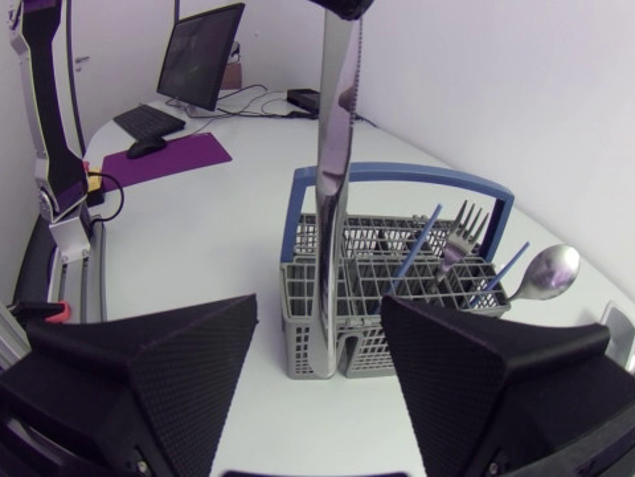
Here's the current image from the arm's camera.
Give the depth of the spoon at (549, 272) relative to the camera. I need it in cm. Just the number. 20.3
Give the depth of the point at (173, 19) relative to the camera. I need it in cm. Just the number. 188.1
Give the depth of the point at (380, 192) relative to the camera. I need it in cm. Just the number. 64.4
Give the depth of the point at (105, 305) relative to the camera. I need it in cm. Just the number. 33.5
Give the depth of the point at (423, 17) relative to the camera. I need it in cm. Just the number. 68.9
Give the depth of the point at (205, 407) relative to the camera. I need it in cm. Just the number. 6.9
